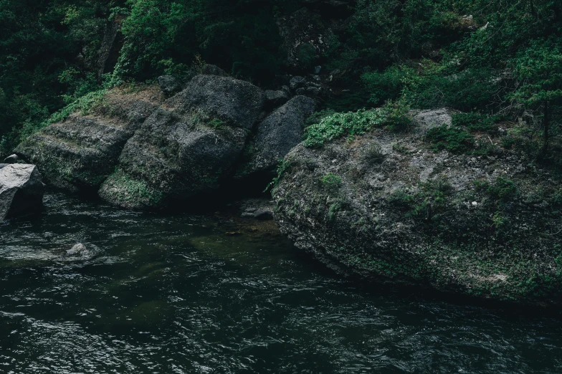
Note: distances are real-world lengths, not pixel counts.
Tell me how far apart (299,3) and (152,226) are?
12926 mm

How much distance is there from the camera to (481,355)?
25.4 ft

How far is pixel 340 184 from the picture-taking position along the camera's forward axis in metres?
11.5

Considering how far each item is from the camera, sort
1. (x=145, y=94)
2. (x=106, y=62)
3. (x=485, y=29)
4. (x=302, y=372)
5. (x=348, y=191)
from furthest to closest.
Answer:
(x=106, y=62)
(x=145, y=94)
(x=485, y=29)
(x=348, y=191)
(x=302, y=372)

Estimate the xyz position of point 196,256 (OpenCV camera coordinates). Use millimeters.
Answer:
(-2337, 1923, 11992)

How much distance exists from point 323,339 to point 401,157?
5.43 meters

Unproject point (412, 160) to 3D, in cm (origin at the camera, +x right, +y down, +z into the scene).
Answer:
(343, -70, 1138)

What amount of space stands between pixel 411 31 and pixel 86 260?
48.9 ft

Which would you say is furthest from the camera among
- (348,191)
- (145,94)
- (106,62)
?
(106,62)

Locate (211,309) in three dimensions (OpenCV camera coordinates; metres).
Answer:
(-1.51, 2.66, 9.42)

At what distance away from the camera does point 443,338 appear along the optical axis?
827cm

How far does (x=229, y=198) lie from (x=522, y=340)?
422 inches

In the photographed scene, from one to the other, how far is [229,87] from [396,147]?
730 centimetres

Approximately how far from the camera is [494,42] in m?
15.5

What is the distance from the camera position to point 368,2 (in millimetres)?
20125

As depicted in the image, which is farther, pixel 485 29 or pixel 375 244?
pixel 485 29

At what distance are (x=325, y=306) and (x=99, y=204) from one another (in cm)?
1053

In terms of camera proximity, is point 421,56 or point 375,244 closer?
point 375,244

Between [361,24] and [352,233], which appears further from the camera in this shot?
[361,24]

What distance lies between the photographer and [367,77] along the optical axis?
53.8 feet

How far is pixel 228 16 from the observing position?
57.0 feet

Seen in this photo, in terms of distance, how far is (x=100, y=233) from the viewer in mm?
13523

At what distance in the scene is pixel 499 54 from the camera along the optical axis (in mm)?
15219
